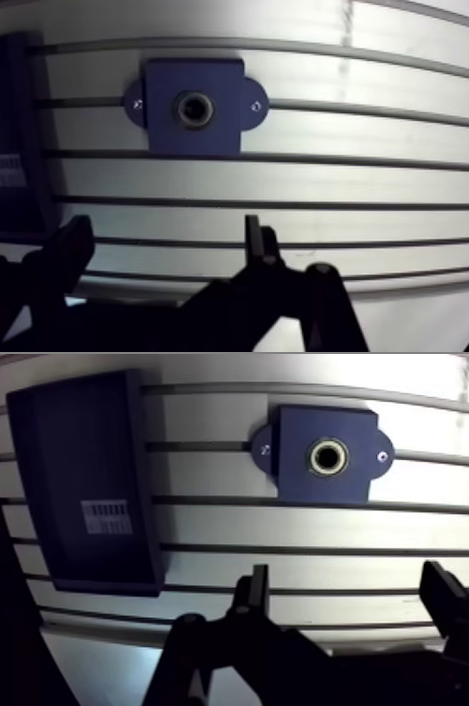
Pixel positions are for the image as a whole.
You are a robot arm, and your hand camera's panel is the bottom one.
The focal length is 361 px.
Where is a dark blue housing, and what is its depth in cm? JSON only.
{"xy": [296, 474], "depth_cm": 27.8}
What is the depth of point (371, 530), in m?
0.333
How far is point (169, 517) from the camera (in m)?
0.323
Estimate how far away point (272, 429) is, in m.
0.275
